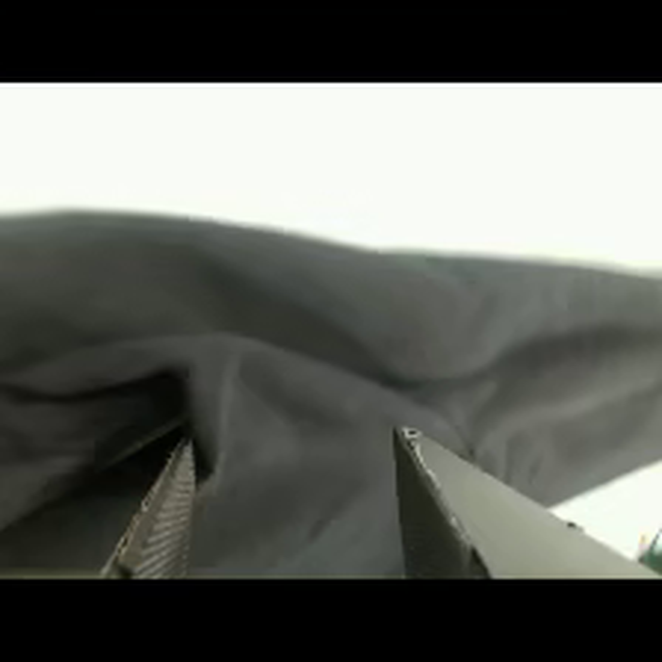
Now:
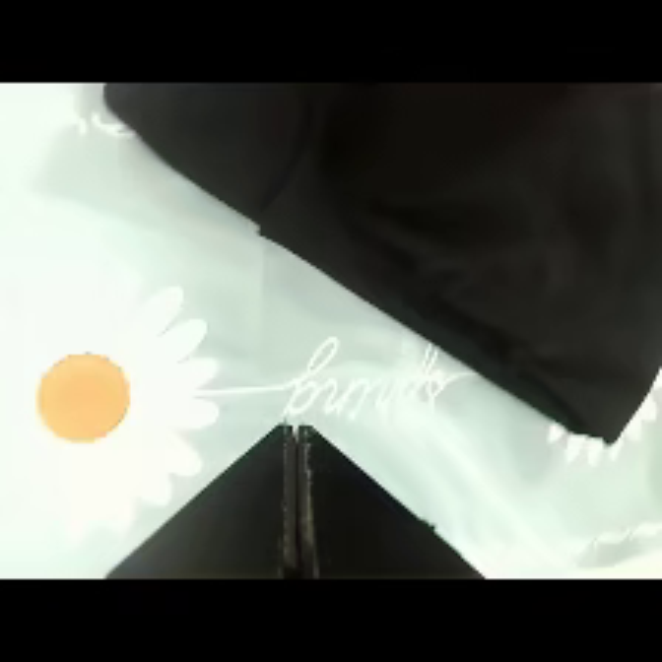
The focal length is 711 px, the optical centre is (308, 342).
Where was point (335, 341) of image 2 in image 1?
out of view
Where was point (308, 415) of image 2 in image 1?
out of view
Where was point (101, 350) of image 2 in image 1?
out of view
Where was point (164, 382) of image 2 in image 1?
out of view
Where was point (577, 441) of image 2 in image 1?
out of view
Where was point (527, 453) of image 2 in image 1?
out of view
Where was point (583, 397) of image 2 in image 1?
out of view
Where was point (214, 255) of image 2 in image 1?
out of view
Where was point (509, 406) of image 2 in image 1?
out of view
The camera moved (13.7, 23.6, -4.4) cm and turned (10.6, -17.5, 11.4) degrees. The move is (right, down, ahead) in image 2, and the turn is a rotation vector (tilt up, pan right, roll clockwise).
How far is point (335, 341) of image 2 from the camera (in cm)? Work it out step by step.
Same point in image 1: out of view, so can't triangulate
Estimated depth ~ 35.2 cm
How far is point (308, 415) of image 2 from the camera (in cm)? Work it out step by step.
Same point in image 1: out of view, so can't triangulate
Estimated depth ~ 34.9 cm
